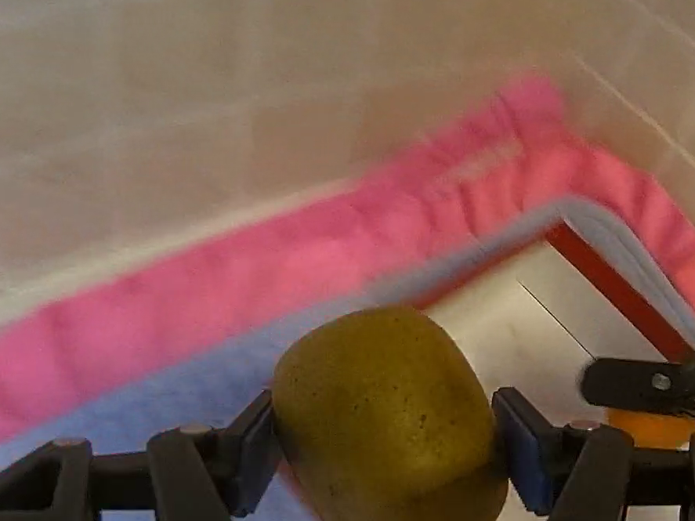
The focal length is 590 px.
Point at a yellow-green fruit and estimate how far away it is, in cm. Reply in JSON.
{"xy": [385, 418], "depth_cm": 11.4}
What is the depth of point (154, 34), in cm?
23.4
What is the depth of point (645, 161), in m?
0.44
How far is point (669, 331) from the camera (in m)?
0.33
